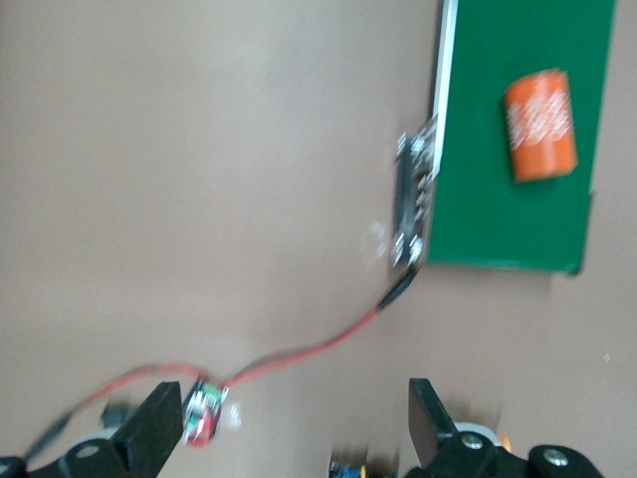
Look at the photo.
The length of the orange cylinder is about 9 cm.
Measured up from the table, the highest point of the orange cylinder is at 10 cm.
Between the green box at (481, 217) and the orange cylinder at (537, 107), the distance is 10 cm.
